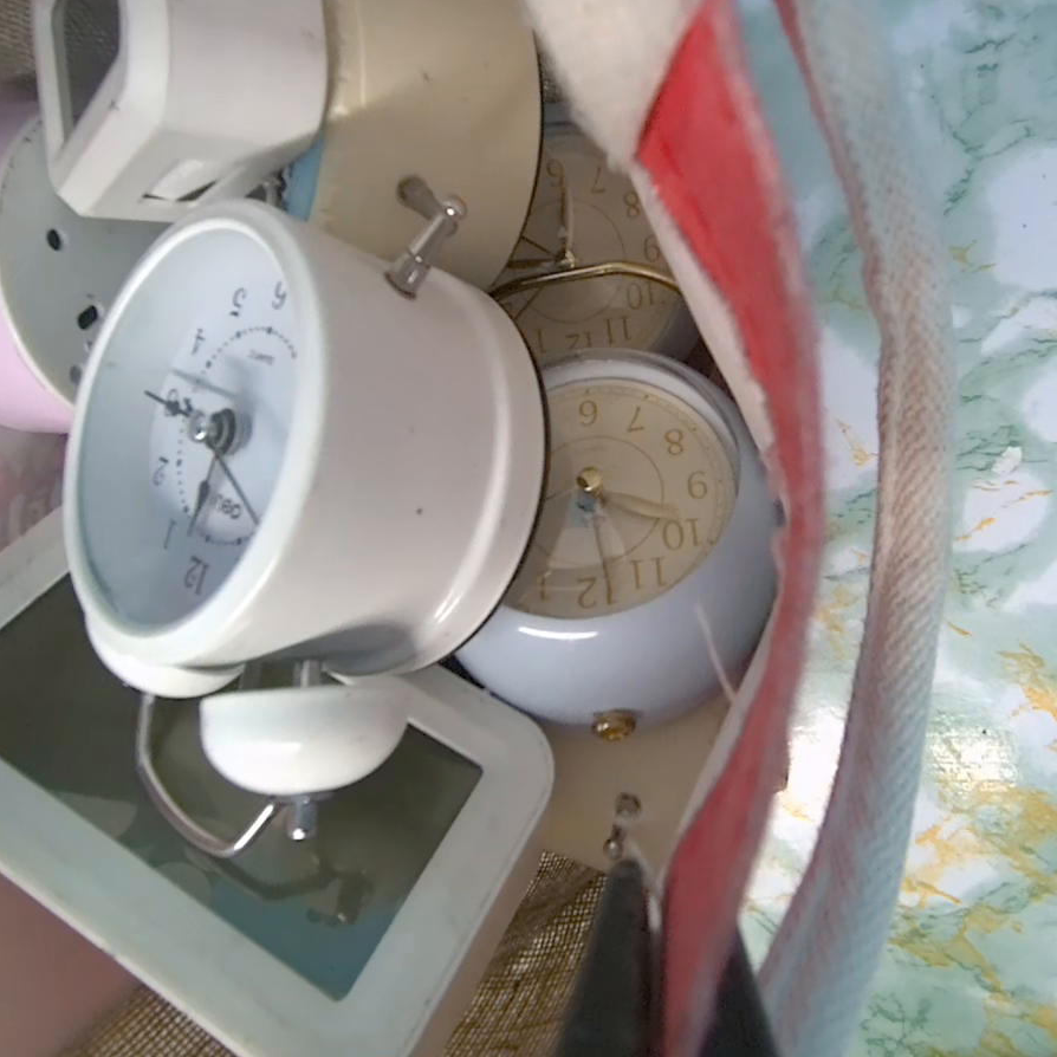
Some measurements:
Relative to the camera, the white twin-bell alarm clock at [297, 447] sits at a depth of 12.4 cm.
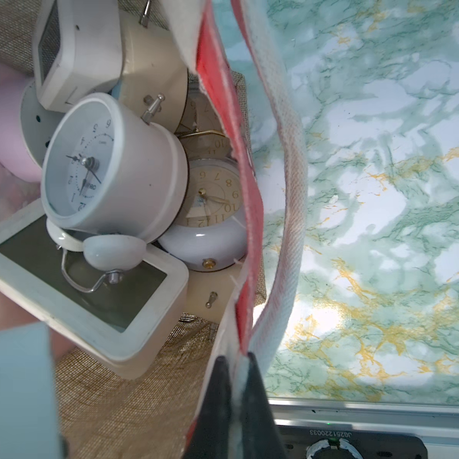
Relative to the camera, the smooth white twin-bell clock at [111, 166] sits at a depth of 13.7 cm.
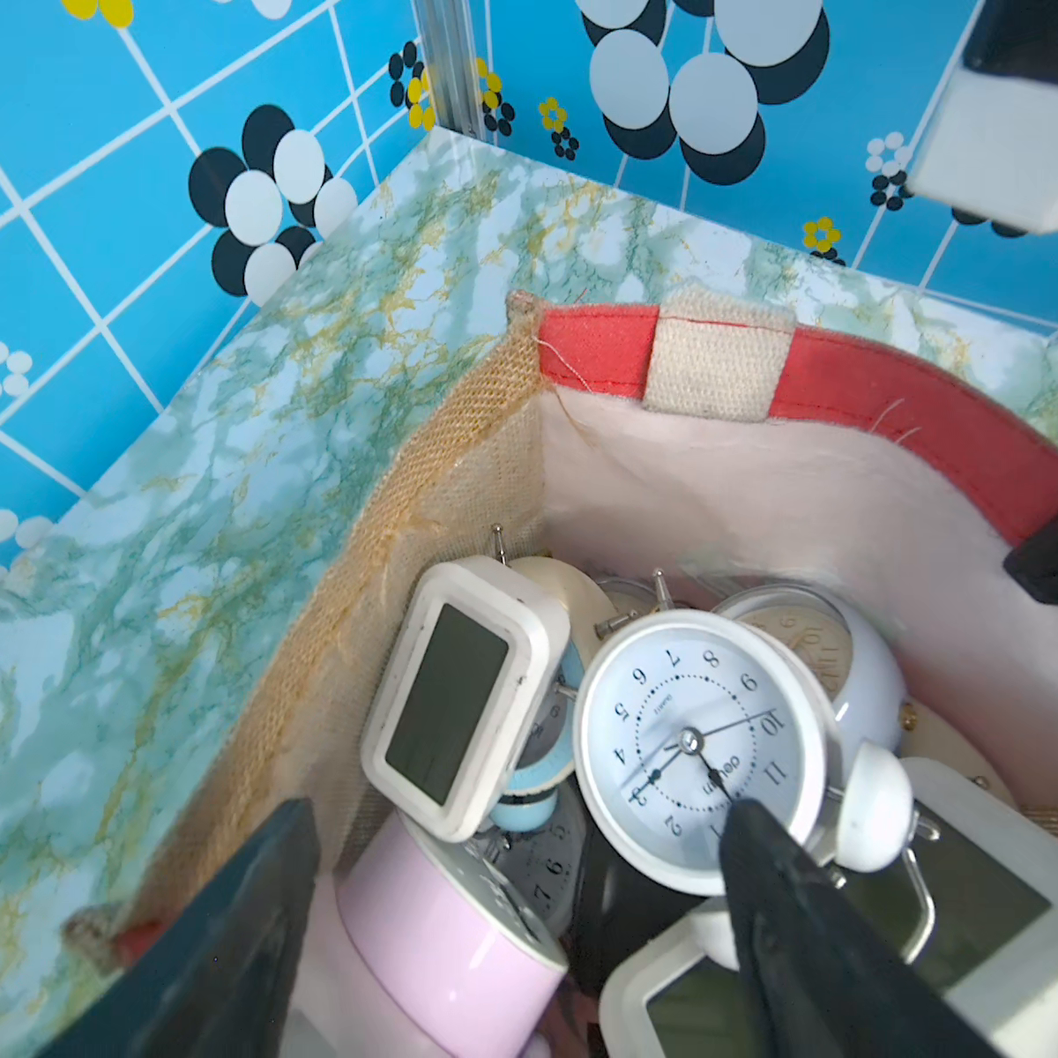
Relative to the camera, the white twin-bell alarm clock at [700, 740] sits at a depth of 19.5 cm.
